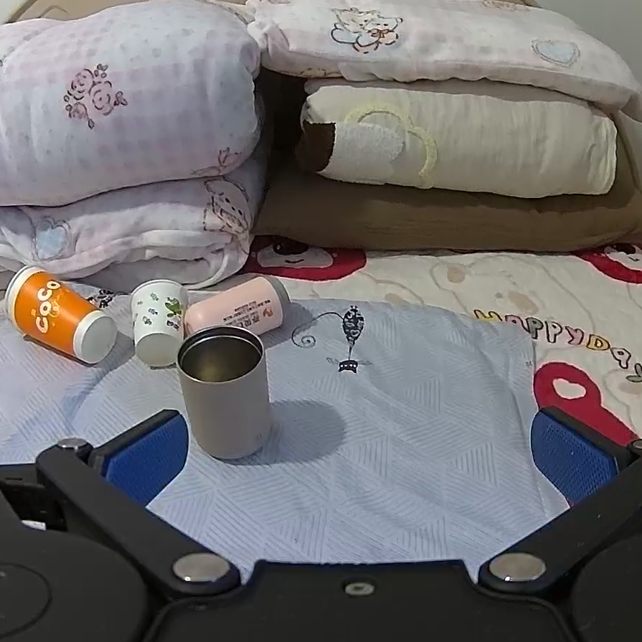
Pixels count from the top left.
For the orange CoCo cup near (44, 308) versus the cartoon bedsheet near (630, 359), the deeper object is the cartoon bedsheet.
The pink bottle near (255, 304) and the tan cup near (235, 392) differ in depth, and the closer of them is the tan cup.
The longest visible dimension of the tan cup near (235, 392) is 4.7 inches.
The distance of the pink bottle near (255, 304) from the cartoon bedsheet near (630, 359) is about 19.1 inches.
